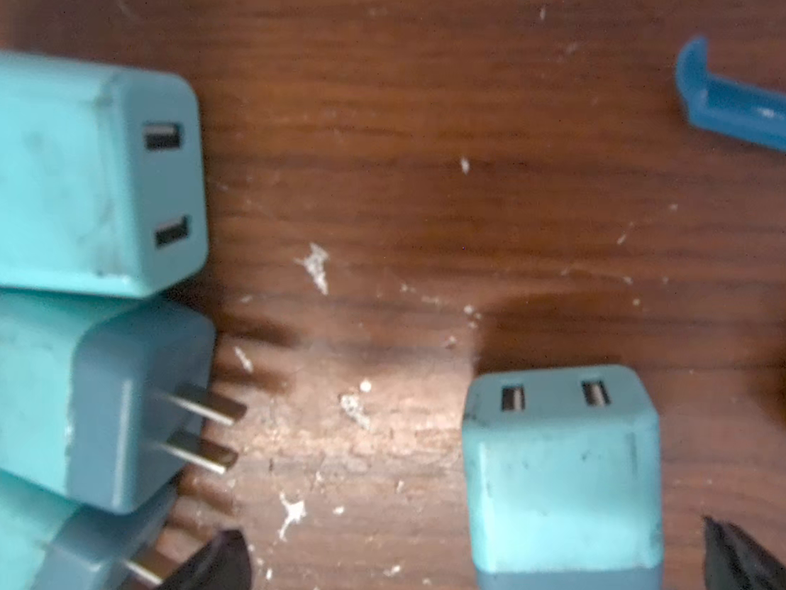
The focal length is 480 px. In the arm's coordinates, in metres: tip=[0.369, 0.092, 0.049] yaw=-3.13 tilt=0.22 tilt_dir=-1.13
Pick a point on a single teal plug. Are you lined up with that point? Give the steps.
Single teal plug: pixel (560, 493)
Where the gripper would land: (459, 541)
Gap right in the picture ≈ 0.019 m
Gap up in the picture ≈ 0.013 m
Picture right, in the arm's axes = (cos(yaw), sin(yaw)) = (cos(-3.13), sin(-3.13)) = (-1.000, -0.012)
Picture up, in the arm's axes = (-sin(yaw), cos(yaw)) = (0.012, -1.000)
Move = gap right * picture right + gap up * picture up = 0.019 * (-1.000, -0.012) + 0.013 * (0.012, -1.000) = (-0.019, -0.013) m
Target = tip + move = (0.369, 0.092) + (-0.019, -0.013) = (0.350, 0.079) m
Length of the move = sqrt((-0.019)^2 + (-0.013)^2) = 0.023 m
Lined up (within 0.02 m)? 0.023 >= 0.02, so no
